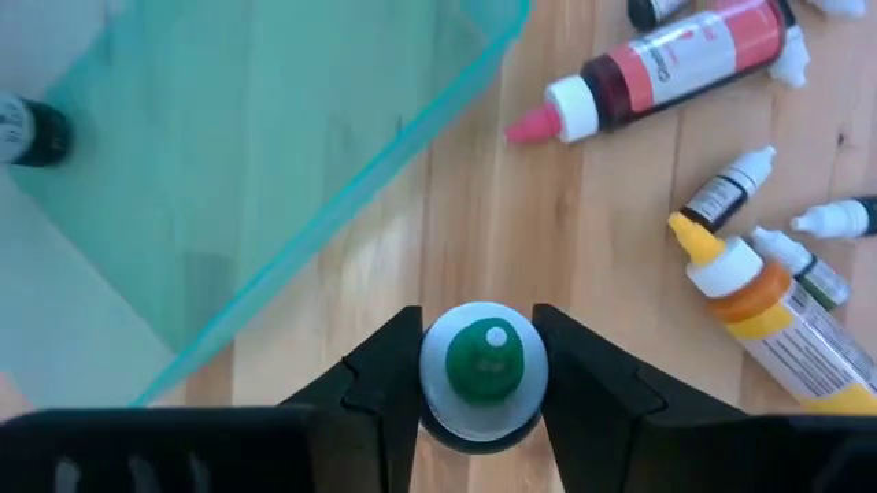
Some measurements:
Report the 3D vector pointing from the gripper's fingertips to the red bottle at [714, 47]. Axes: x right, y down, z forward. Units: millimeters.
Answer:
(104, -104, 74)
